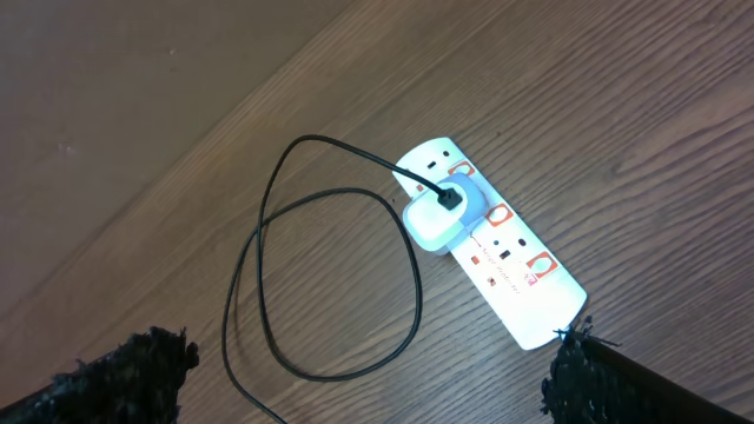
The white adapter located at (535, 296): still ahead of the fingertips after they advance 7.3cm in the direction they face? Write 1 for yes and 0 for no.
1
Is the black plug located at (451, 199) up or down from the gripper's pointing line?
down
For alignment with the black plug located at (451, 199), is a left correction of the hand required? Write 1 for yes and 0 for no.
0
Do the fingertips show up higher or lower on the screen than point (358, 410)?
higher
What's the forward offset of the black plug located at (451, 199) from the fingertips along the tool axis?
213mm
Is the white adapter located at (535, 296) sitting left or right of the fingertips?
right
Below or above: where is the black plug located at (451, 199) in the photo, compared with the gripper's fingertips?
above
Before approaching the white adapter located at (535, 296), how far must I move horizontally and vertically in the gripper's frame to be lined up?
right 125mm, then down 114mm
